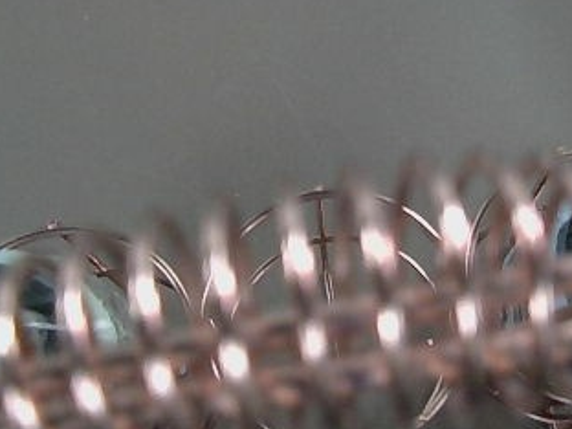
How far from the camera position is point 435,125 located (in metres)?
0.413

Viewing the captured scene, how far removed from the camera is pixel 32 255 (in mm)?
406

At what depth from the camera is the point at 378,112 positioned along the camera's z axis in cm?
41.7

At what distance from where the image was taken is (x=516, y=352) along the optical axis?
0.559 ft

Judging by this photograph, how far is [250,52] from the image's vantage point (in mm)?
431

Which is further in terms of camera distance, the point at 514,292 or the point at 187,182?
the point at 187,182

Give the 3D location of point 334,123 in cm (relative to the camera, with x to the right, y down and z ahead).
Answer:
(2.4, -4.4, 41.7)

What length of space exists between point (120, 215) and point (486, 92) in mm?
187

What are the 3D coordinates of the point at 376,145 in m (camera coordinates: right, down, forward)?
(0.044, -0.033, 0.412)

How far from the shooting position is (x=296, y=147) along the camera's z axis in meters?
0.414

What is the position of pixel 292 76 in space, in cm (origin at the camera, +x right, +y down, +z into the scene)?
(0.3, -6.9, 42.6)

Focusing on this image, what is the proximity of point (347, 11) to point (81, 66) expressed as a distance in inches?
5.30

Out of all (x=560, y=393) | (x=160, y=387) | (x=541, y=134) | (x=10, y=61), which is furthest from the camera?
(x=10, y=61)

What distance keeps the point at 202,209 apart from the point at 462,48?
0.153 m

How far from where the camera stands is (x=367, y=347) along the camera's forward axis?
0.562 feet

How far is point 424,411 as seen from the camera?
0.368m

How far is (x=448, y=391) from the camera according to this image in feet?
1.196

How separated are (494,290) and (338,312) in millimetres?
33

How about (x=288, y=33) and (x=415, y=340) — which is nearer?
(x=415, y=340)

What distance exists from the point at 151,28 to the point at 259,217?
115 millimetres

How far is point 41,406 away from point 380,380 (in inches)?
2.65

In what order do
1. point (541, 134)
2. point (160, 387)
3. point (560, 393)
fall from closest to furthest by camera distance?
point (160, 387), point (560, 393), point (541, 134)
